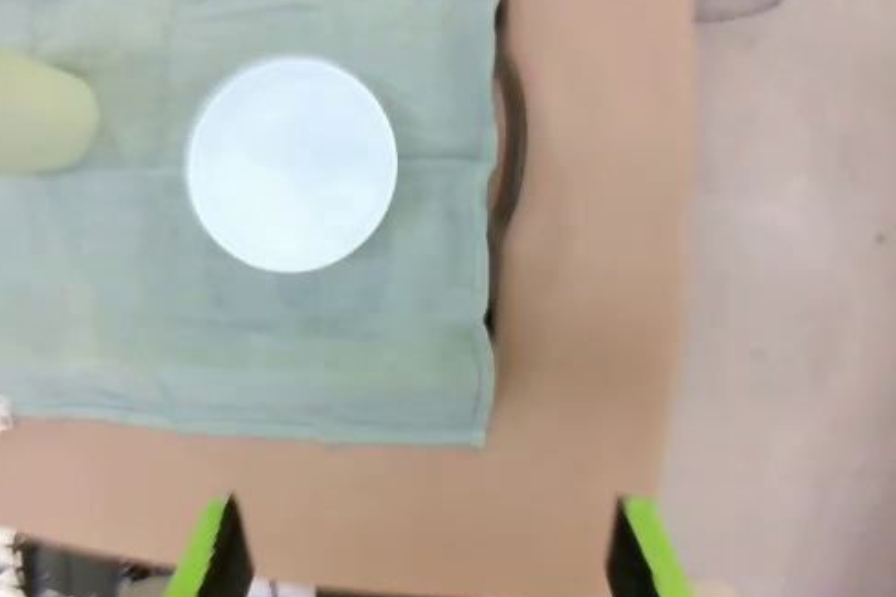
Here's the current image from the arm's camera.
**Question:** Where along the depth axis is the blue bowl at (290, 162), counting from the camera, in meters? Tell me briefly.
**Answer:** In this image, the depth of the blue bowl at (290, 162) is roughly 0.338 m.

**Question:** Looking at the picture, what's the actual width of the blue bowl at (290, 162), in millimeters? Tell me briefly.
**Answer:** The breadth of the blue bowl at (290, 162) is about 115 mm.

